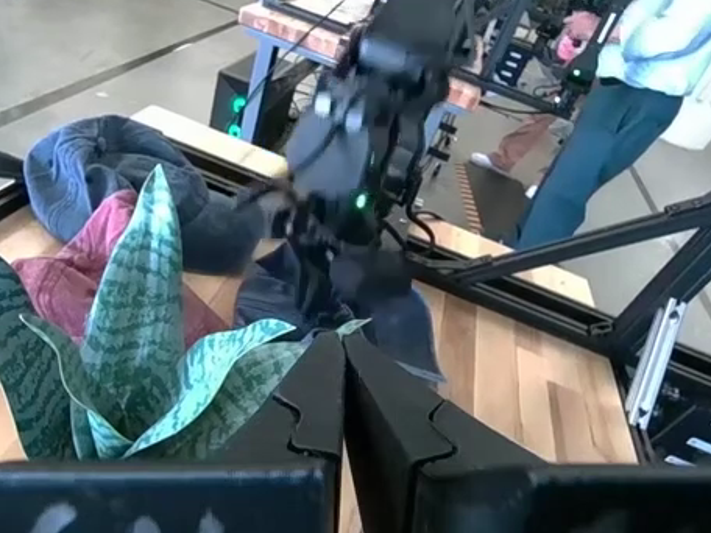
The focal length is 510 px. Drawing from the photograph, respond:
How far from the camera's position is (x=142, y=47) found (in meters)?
3.440

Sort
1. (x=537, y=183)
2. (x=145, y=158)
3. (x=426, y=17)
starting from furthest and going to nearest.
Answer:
(x=537, y=183), (x=145, y=158), (x=426, y=17)

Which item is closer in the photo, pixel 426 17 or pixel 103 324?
pixel 103 324

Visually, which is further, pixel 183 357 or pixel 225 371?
pixel 183 357

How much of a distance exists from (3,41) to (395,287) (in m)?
3.534

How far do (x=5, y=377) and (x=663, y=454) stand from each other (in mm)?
813

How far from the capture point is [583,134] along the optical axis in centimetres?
197.3

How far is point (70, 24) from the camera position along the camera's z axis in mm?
3392

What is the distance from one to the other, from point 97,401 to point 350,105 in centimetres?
24.5

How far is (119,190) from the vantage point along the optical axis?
0.497 m

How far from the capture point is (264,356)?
0.843 feet

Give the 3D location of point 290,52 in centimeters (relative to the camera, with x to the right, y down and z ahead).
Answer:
(-23.2, -75.9, 178.0)

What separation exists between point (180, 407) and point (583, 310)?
0.646m

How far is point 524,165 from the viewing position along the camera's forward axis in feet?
12.048

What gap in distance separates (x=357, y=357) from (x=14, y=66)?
11.162 feet

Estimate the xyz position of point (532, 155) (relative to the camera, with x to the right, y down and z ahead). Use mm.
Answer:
(1227, -781, 3694)

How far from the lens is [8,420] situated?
356 mm

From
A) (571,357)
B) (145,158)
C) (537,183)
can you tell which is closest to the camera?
(145,158)

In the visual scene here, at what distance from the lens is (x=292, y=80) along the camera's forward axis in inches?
86.81

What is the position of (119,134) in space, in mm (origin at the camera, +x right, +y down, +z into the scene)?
(-280, -157, 574)

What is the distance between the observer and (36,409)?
0.222 m

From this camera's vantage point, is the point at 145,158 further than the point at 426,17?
Yes

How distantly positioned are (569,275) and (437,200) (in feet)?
7.145
